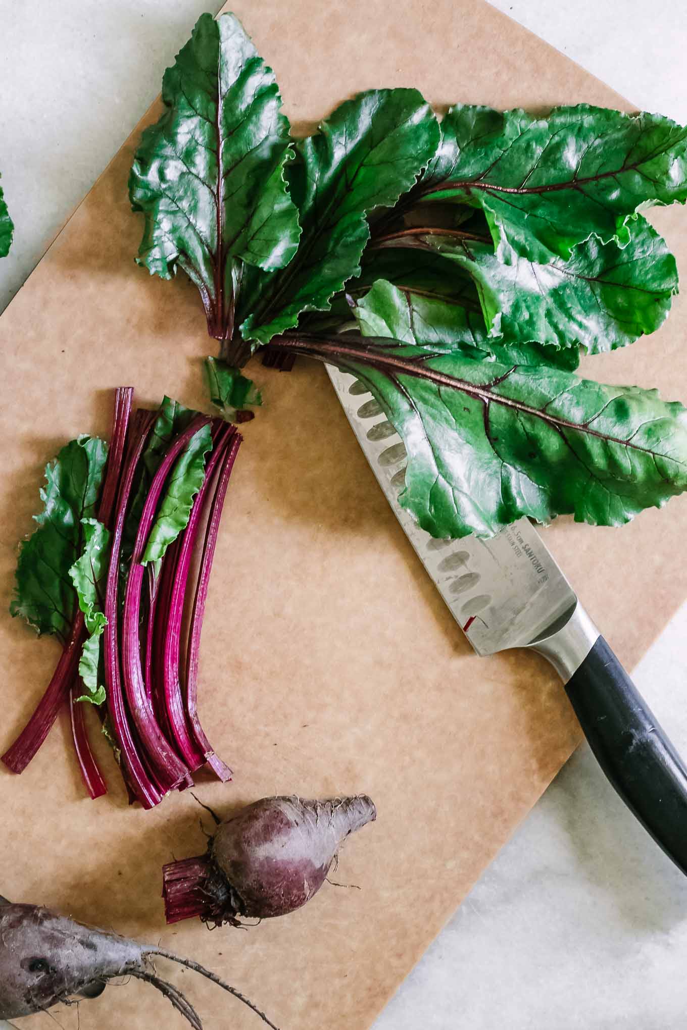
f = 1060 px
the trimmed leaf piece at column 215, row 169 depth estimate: 46.1 centimeters
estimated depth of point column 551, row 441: 44.7 centimeters
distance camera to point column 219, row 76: 45.2 centimeters
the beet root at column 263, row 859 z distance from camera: 46.2 centimeters
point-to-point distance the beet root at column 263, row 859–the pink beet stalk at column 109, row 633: 12.1 centimeters
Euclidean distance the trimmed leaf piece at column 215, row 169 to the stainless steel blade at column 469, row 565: 21.1 centimeters
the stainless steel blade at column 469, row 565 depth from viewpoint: 49.1 centimeters
